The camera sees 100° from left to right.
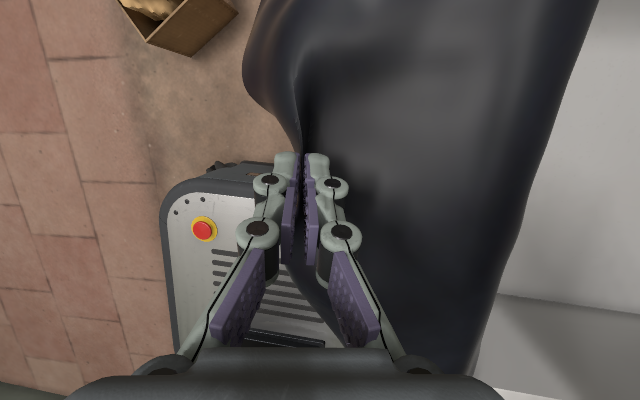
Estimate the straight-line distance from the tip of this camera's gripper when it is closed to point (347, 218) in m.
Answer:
0.041

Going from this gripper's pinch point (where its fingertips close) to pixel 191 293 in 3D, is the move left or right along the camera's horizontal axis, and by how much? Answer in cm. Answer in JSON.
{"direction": "left", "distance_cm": 23.3}

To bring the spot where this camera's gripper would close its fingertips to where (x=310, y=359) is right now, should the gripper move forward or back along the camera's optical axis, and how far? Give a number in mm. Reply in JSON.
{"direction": "back", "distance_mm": 87}

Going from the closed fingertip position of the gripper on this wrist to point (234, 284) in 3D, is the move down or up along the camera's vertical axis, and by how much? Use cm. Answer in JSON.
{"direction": "down", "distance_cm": 3.0}

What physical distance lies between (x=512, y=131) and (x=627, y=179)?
0.265 meters

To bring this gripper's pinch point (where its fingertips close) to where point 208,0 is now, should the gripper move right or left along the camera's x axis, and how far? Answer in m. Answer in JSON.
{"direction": "left", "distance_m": 0.192}

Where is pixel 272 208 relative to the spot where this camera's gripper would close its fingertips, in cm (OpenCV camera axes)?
(-0.9, 1.0, -3.3)

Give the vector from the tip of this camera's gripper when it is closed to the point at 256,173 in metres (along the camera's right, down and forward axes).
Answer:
(-0.110, -0.043, 0.373)

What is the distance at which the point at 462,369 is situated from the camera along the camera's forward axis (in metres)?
0.174

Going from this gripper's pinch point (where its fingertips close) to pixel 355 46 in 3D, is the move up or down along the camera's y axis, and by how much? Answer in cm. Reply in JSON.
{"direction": "up", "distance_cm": 6.9}

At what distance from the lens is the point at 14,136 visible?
29.67 inches

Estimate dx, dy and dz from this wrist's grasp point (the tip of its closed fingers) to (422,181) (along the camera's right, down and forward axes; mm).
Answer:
(65, -3, 7)

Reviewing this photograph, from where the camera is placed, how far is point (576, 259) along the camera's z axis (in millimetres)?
304

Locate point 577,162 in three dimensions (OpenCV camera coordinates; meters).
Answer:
(0.261, -0.038, 0.275)

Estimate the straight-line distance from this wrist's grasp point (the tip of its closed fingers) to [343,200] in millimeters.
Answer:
28

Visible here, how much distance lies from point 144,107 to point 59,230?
51.0 cm

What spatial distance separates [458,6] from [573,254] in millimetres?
322

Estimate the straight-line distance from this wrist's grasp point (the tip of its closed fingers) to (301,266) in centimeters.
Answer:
6.1

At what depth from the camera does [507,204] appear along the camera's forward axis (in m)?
0.137

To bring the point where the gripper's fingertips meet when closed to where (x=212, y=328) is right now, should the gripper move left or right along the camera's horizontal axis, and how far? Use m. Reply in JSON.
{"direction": "left", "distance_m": 0.016}
